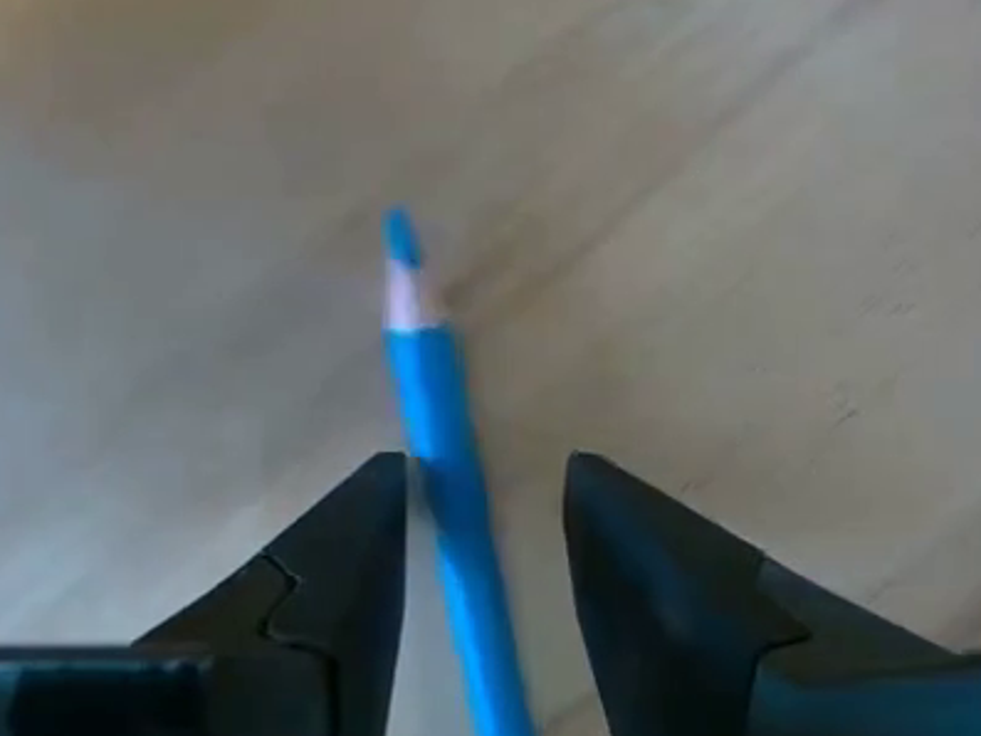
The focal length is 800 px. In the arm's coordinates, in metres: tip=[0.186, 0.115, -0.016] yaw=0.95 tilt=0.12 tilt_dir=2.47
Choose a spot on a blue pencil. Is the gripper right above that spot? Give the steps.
Blue pencil: at (426, 361)
Spot straight below the gripper: (499, 494)
Error right in the picture ≈ -0.010 m
Error up in the picture ≈ 0.019 m
Picture right, in the arm's axes = (cos(yaw), sin(yaw)) = (cos(0.95), sin(0.95)) = (0.582, 0.813)
Picture up, in the arm's axes = (-sin(yaw), cos(yaw)) = (-0.813, 0.582)
Move = error right * picture right + error up * picture up = -0.010 * (0.582, 0.813) + 0.019 * (-0.813, 0.582) = (-0.021, 0.003) m
New position = tip + move = (0.186, 0.115) + (-0.021, 0.003) = (0.165, 0.118) m
Length of the move = sqrt((-0.021)^2 + 0.003^2) = 0.021 m
Lined up (within 0.02 m)? 0.021 >= 0.02, so no
